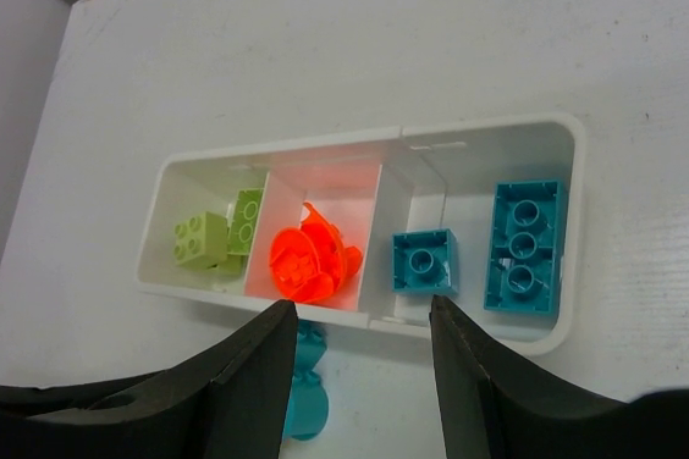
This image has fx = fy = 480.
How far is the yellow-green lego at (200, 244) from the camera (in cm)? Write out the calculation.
Physical size ≈ 3.8 cm
Edges: (200, 214), (200, 269)
Size in pixels = 269 - 214 = 55 px
Depth = focal length × physical size / size in pixels = 480 × 3.8 / 55 = 33.2 cm
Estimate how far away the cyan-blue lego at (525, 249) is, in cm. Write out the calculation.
Physical size ≈ 6.2 cm
Edges: (520, 311), (532, 181)
Size in pixels = √((532 - 520)² + (311 - 181)²) = 131 px
Depth = focal length × physical size / size in pixels = 480 × 6.2 / 131 = 22.7 cm
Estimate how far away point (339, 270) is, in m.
0.28
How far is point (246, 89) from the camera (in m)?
0.41
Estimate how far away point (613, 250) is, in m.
0.23
